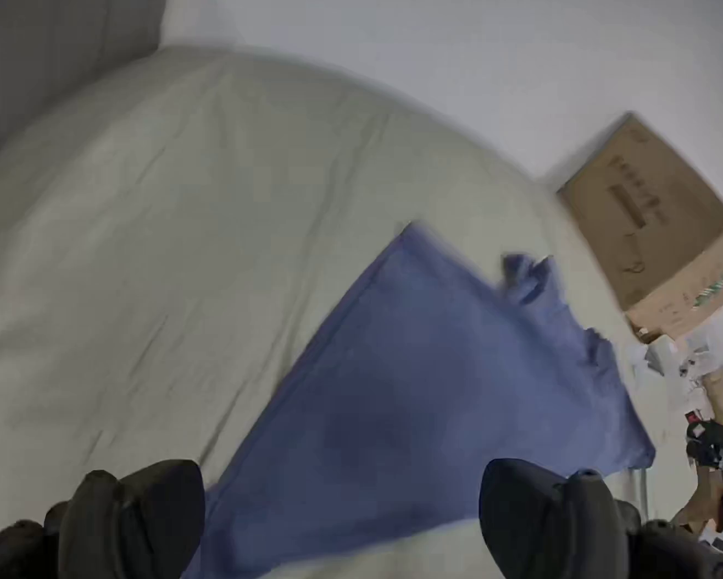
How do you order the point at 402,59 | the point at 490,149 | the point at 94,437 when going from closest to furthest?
the point at 94,437, the point at 402,59, the point at 490,149

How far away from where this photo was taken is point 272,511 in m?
0.177

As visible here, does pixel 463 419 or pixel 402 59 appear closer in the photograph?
pixel 463 419

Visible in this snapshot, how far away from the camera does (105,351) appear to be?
188 mm

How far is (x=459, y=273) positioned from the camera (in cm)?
41.5

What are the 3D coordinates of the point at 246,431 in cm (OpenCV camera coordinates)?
(-8.5, 10.5, 20.5)

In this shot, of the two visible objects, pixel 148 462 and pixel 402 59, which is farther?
pixel 402 59

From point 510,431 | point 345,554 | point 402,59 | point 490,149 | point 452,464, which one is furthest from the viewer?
point 490,149

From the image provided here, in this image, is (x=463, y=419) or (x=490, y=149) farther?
(x=490, y=149)

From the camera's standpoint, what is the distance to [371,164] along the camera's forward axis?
49.5cm

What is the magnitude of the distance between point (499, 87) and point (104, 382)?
3.807 feet

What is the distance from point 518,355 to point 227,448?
1.197 ft

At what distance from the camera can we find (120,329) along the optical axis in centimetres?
20.3

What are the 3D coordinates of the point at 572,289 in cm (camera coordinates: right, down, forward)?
(48.0, -1.3, 61.4)

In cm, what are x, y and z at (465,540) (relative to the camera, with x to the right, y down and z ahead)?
(10.3, 22.9, 21.7)

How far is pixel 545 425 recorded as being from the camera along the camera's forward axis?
33.7 cm

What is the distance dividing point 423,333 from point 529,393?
0.576 ft

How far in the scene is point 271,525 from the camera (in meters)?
0.171

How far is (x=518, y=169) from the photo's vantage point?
97.7 centimetres

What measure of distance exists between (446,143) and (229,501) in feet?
2.755

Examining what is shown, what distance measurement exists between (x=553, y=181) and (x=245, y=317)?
129.1cm

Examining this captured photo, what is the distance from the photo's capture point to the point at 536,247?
2.063 feet

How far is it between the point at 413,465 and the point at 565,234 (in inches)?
34.67
